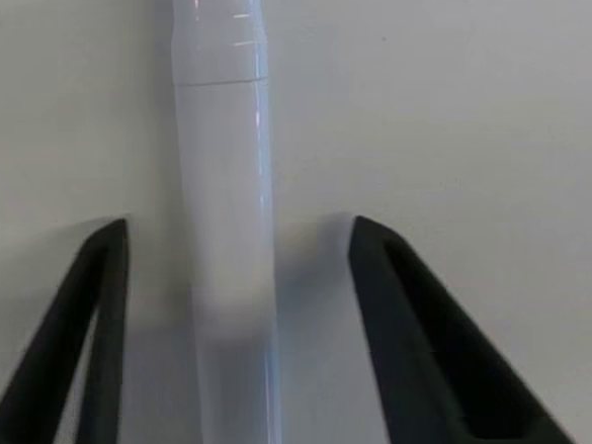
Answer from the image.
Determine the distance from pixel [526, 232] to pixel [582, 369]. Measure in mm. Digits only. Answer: 35
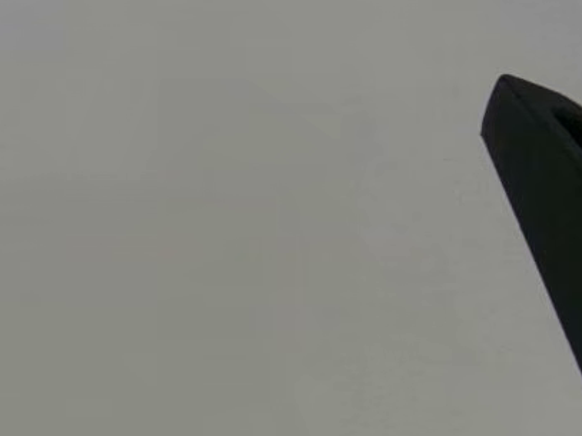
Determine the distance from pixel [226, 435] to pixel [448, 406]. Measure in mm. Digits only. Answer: 46
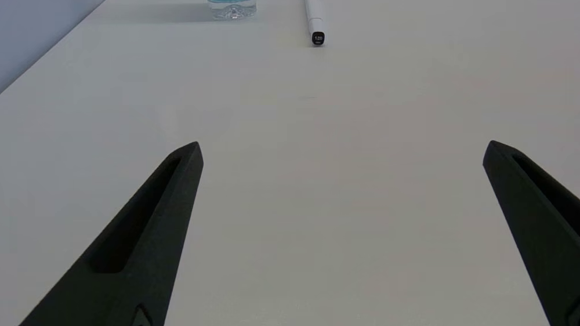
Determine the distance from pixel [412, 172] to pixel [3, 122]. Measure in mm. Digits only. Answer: 323
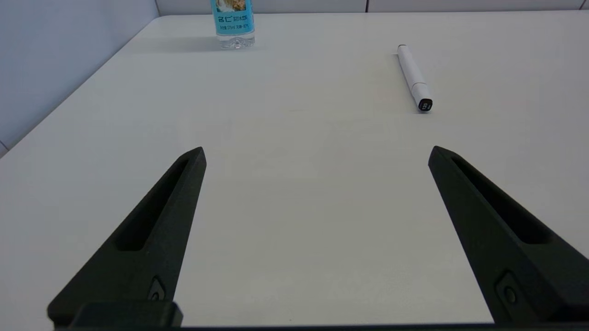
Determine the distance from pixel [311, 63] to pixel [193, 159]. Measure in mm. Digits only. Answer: 338
